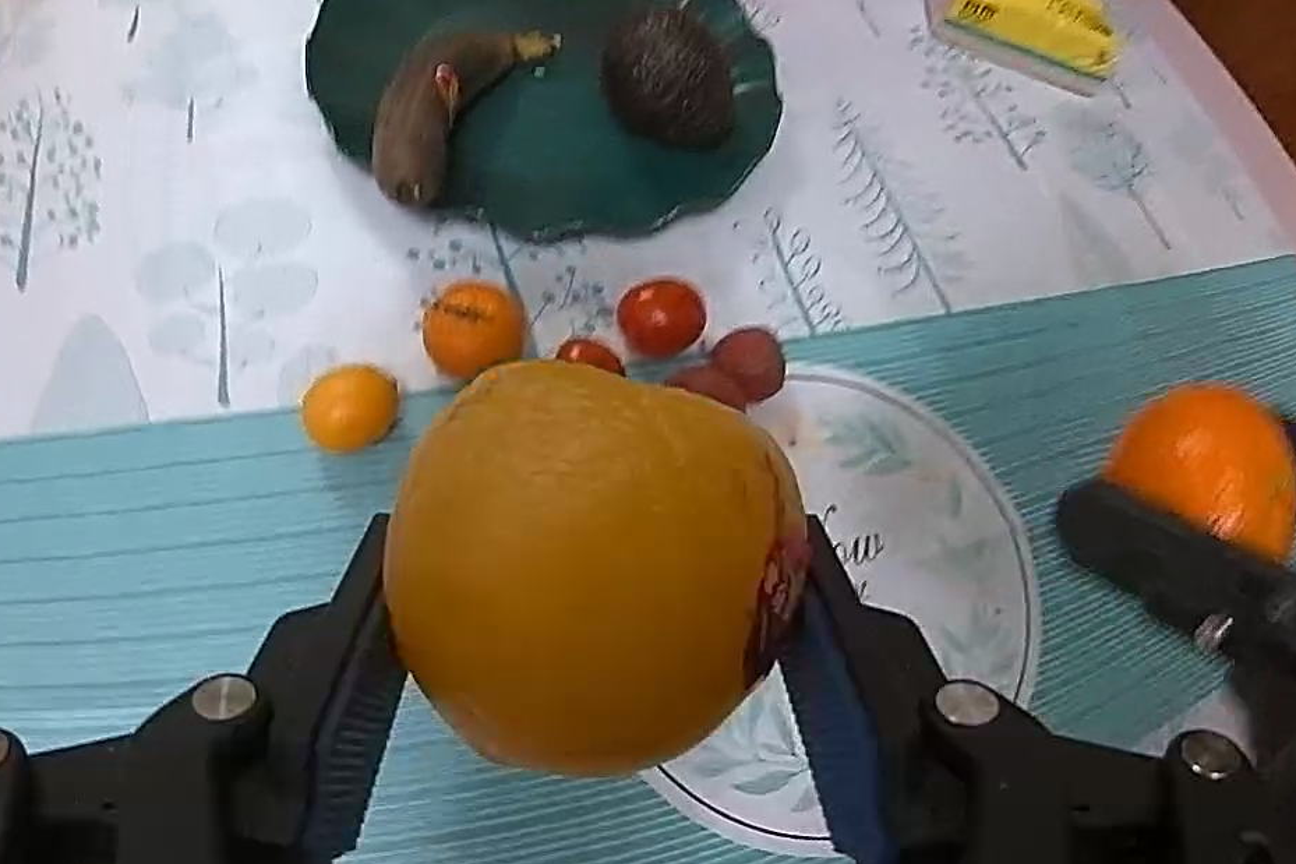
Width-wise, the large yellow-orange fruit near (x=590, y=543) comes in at 4.9 cm.
